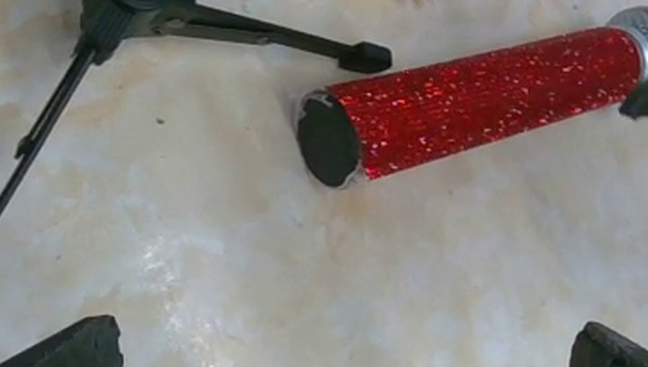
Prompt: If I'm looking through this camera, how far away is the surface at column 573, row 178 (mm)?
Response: Estimated at 405 mm.

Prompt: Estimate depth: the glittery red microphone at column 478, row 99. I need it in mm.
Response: It's about 328 mm away.

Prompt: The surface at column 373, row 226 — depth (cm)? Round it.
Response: That's 33 cm.

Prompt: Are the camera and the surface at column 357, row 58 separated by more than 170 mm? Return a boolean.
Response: true

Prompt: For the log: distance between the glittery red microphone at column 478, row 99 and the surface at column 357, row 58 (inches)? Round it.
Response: The distance is about 2 in.

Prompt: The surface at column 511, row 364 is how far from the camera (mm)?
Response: Depth: 352 mm.

